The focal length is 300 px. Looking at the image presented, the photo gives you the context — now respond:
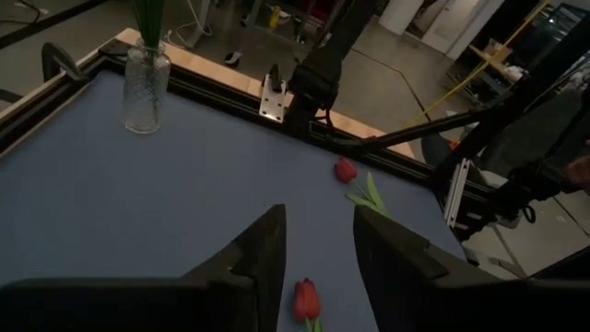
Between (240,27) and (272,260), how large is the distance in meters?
3.624

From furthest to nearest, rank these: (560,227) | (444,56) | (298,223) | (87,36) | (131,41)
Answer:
(444,56), (560,227), (87,36), (131,41), (298,223)

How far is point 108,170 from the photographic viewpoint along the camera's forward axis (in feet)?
1.275

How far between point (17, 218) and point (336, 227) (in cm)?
40.2

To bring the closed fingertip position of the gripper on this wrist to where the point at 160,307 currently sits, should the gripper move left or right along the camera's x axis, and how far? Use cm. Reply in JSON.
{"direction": "left", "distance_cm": 2.6}

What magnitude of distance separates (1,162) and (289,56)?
316.4cm

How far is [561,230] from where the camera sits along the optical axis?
316.3 cm

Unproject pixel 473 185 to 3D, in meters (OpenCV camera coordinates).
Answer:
(0.469, 0.046, 0.787)

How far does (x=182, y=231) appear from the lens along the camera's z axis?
1.218 ft

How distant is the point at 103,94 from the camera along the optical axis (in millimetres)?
483

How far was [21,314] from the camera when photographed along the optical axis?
0.116 ft

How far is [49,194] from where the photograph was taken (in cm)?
33.5

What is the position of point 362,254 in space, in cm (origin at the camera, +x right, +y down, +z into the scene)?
(2.2, 2.8, 9.8)

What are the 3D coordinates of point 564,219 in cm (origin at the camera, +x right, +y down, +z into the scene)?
(308.3, 59.2, 339.8)

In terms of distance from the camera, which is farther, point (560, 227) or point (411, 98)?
point (411, 98)

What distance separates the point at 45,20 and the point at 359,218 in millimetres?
2751

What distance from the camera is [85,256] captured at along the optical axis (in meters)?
0.304

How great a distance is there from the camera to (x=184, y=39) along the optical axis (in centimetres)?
259.1

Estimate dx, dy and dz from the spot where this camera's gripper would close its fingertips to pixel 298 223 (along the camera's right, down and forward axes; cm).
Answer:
(-0.8, 6.6, 35.2)

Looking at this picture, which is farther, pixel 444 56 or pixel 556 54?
pixel 444 56

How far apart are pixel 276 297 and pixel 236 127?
0.513 m

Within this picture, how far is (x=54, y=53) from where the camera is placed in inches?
17.81

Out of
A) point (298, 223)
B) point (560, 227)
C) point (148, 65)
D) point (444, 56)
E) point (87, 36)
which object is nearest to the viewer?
point (148, 65)

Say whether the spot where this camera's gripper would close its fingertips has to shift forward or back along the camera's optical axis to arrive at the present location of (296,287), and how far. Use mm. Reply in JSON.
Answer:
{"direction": "forward", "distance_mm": 245}

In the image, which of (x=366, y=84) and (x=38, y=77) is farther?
(x=366, y=84)

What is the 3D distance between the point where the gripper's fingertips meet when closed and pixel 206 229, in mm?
311

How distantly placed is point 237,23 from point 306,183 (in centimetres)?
332.8
